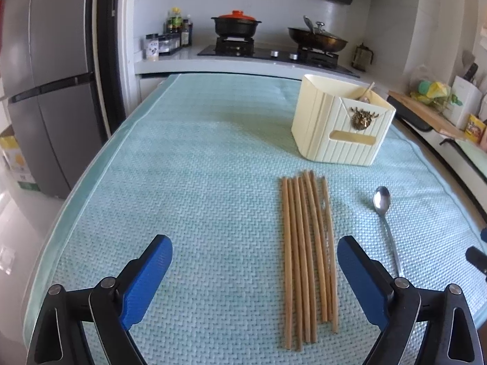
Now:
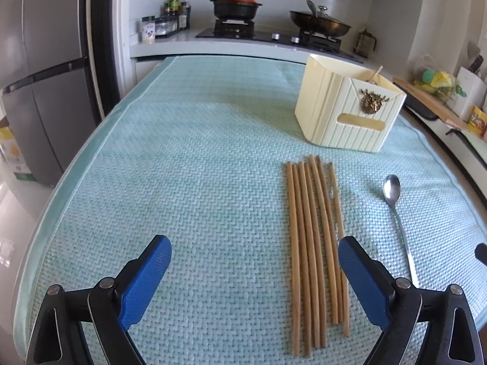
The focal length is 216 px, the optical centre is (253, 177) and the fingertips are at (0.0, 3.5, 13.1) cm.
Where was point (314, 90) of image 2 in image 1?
[308, 109]
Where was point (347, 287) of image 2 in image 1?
[336, 288]
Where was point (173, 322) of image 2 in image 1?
[179, 317]
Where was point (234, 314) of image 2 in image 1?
[232, 311]
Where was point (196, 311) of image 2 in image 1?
[199, 308]
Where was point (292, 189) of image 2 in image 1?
[286, 201]
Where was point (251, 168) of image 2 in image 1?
[249, 183]
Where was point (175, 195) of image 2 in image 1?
[181, 206]
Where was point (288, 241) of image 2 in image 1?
[282, 247]
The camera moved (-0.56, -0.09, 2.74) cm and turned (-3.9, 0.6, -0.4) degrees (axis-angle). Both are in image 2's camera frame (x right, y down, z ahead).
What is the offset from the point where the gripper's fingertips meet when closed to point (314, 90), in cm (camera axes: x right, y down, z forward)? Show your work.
Match in image 1: (308, 109)
Lens distortion: small
Without the rotation = (308, 109) rotated by (3.9, -0.6, 0.4) degrees = (307, 93)
Shift in x = 307 − 314 = -7 px, too small to triangulate
Depth ≈ 30.8 cm
Right of the camera ≈ 9.5 cm
Down from the camera ≈ -13.6 cm
From the fingertips = (right, down, depth) − fingertips = (9.5, -13.6, 30.8) − (0.0, 3.5, 13.1) = (9.5, -17.1, 17.7) cm
If I closed now, would that point be between the fingertips? no
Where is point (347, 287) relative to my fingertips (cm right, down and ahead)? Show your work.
Match in image 1: (336, 288)
Lens distortion: too large to triangulate
Depth ≈ 16.8 cm
Right of the camera ≈ 8.8 cm
Down from the camera ≈ 10.2 cm
From the fingertips = (right, down, depth) − fingertips = (8.8, 10.2, 16.8) − (0.0, 3.5, 13.1) = (8.8, 6.7, 3.7) cm
If I closed now, would that point be between the fingertips? no
